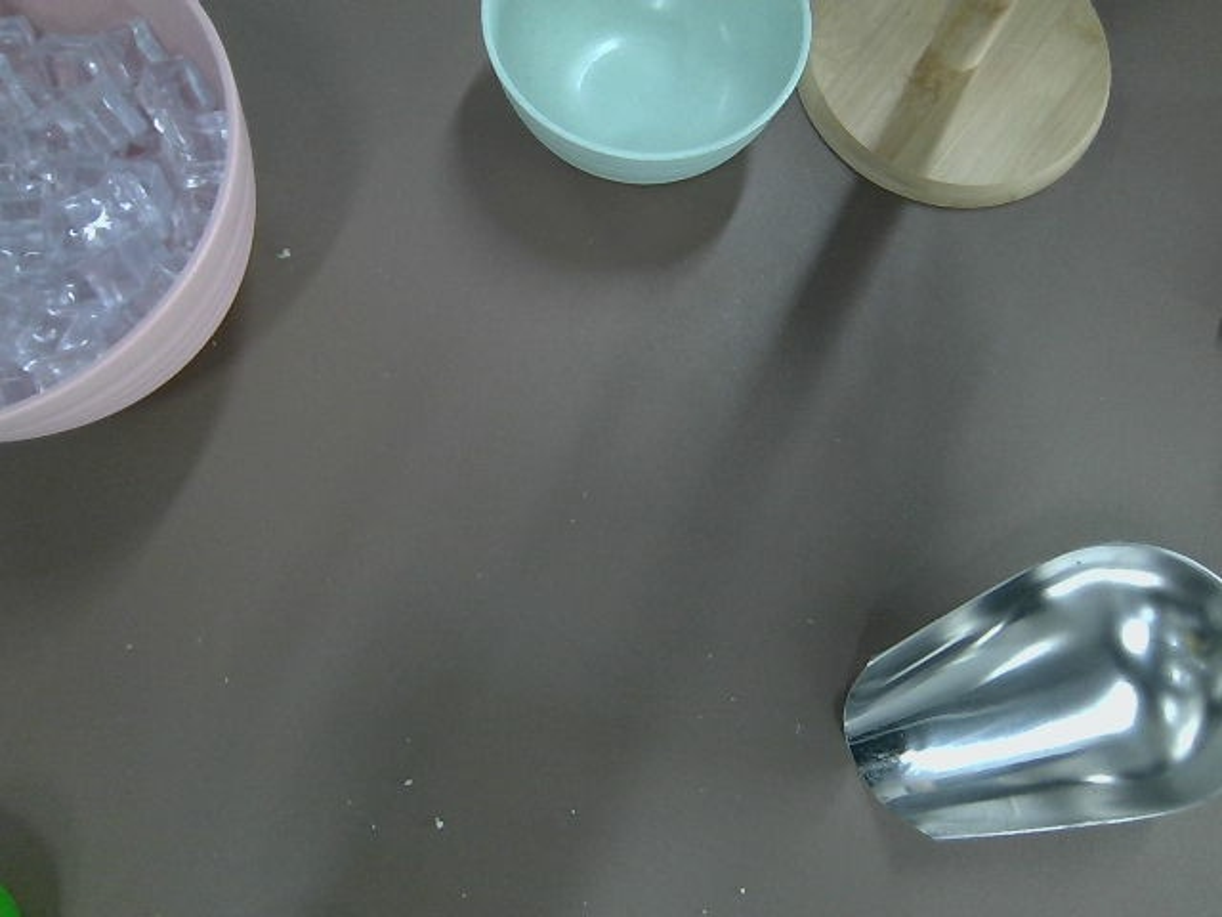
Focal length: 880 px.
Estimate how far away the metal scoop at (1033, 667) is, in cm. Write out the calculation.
Actual size ≈ 9.5 cm
Endpoints: (1023, 571), (1052, 827)
Apparent size = √((1052 - 1023)² + (827 - 571)²) = 258 px
Distance from the camera = focal length × actual size / apparent size = 880 × 9.5 / 258 = 32.4 cm
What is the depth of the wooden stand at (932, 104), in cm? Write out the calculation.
Actual size ≈ 14.2 cm
Endpoints: (804, 104), (1106, 104)
Apparent size = 1106 - 804 = 302 px
Distance from the camera = focal length × actual size / apparent size = 880 × 14.2 / 302 = 41.4 cm
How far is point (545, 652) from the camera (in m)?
0.35
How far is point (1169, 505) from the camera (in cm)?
37.8
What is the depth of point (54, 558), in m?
0.36
